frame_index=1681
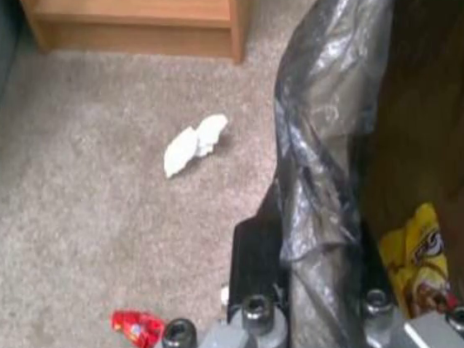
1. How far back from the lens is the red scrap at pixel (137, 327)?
It's 515 millimeters away.
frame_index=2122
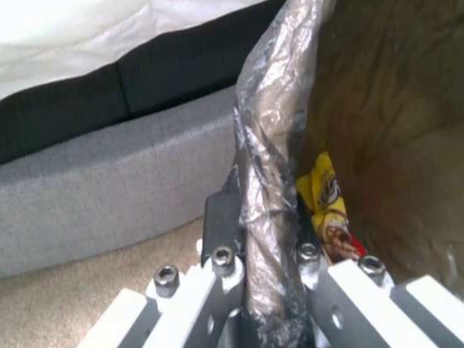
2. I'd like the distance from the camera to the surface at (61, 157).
Roughly 392 millimeters.
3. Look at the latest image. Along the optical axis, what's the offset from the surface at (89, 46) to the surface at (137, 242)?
The surface at (137, 242) is 256 millimeters farther back.
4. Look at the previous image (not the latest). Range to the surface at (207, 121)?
666 millimeters.
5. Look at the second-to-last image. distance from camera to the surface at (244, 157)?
Maybe 662 millimeters.
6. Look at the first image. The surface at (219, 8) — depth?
759 millimeters from the camera.
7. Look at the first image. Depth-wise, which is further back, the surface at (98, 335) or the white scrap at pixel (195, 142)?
The white scrap at pixel (195, 142), it's more distant.
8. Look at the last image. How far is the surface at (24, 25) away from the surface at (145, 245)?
That's roughly 365 millimeters.
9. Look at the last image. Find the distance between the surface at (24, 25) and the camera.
Somewhere near 236 millimeters.
